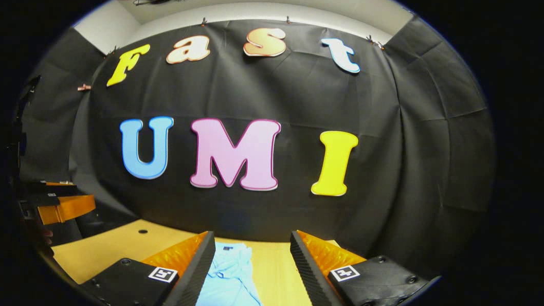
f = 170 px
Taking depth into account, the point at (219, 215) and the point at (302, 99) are 664 mm apart.
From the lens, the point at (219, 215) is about 642 mm away.
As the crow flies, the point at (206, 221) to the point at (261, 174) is 366 mm.
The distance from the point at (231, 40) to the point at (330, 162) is 808 mm.
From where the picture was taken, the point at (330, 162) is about 646 mm away.
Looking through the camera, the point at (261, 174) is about 629 mm away.
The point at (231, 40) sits 624 mm from the camera.
